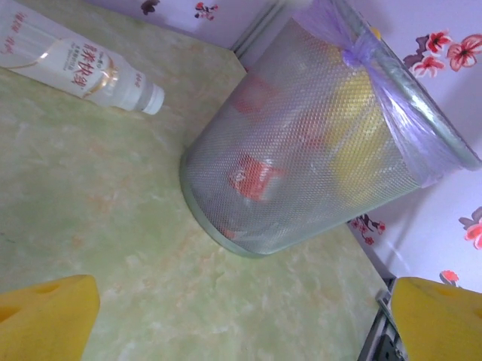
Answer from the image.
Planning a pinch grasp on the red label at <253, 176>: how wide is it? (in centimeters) It measures about 4.2 centimeters.
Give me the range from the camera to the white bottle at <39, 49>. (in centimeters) I'd say 29.5 centimeters.
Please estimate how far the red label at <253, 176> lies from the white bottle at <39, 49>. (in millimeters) It's about 253 millimeters.
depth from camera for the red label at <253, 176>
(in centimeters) Around 32.2 centimeters.
